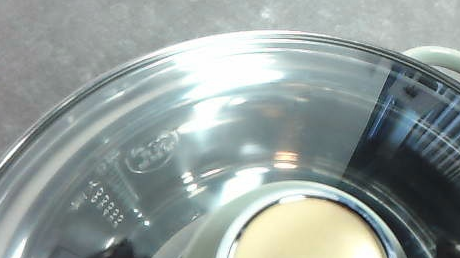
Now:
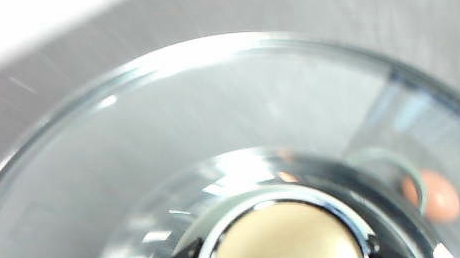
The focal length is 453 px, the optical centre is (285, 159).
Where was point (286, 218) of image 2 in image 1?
moved
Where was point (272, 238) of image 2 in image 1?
moved
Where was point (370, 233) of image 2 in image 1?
moved
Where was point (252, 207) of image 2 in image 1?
moved
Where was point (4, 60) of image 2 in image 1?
out of view
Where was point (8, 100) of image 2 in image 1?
out of view
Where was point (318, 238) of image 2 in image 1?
moved
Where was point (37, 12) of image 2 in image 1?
out of view
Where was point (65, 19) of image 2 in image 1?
out of view
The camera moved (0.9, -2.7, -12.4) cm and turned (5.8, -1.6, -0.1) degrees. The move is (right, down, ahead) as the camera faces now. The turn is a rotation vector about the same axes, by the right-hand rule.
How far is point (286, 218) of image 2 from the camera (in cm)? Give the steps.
In image 1: it moved, so can't triangulate
Depth by eye ≈ 11.1 cm
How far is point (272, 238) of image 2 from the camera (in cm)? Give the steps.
In image 1: it moved, so can't triangulate
Depth by eye ≈ 10.8 cm
